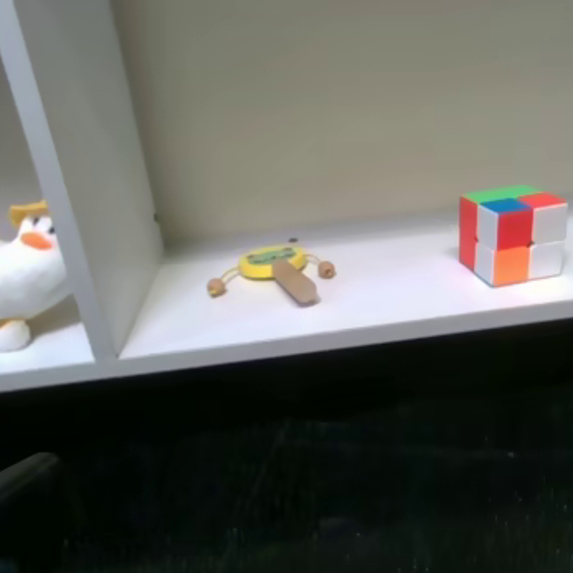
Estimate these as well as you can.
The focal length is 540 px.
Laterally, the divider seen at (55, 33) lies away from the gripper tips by 15.1 centimeters to the left.
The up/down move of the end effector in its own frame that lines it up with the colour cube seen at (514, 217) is 3.6 centimeters down.
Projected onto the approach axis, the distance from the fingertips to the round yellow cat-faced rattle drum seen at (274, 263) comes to 29.7 centimeters.
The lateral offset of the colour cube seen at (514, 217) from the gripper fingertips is 11.0 centimeters to the right.
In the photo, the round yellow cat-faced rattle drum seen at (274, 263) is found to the left of the gripper.
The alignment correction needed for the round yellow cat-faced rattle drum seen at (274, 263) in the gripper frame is 4.4 centimeters to the left and 9.3 centimeters down.
